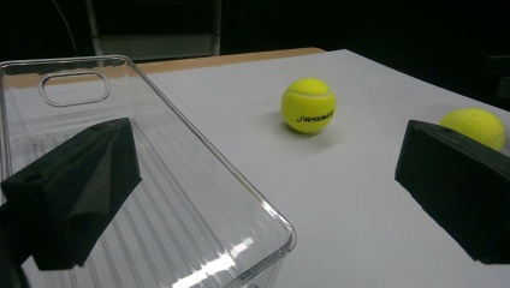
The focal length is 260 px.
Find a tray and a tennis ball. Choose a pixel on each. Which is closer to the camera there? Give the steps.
Tray: pixel (197, 233), depth ≈ 19.0 cm
Tennis ball: pixel (308, 100), depth ≈ 29.0 cm
Depths: 19.0 < 29.0
Closer: tray
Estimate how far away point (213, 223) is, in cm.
20.0
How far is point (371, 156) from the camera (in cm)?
30.5
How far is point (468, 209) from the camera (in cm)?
6.5
